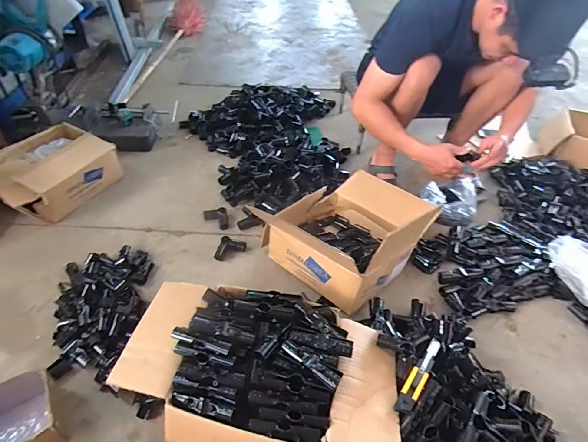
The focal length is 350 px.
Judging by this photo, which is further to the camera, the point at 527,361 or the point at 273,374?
the point at 527,361

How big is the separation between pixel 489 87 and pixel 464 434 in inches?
42.62

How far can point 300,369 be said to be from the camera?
675 millimetres

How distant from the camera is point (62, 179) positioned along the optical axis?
1.109m

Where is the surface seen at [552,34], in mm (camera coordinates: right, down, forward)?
(613, -442, 887)

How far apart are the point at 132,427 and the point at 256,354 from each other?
32.1 cm

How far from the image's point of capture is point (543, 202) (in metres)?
1.372

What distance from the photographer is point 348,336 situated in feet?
2.487

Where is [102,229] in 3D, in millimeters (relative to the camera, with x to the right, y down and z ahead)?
(-628, 28, 1101)

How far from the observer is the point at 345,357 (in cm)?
72.3

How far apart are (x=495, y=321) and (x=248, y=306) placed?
0.723 meters

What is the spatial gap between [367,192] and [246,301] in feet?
2.090

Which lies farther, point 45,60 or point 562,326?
point 45,60

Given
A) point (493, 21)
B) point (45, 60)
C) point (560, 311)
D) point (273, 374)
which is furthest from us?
point (45, 60)

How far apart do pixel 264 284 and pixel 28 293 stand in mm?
704

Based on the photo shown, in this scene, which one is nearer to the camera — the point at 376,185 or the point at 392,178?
the point at 376,185

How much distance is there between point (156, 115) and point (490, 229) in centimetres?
139.7

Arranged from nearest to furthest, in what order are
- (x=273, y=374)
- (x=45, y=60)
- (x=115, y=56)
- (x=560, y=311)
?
(x=273, y=374) < (x=560, y=311) < (x=45, y=60) < (x=115, y=56)

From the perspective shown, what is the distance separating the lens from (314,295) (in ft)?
3.297

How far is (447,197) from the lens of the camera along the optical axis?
1.356m

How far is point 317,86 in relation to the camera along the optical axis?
2.141 meters

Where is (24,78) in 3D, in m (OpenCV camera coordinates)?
(-1.110, -0.584, 1.398)

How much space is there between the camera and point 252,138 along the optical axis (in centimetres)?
146.3
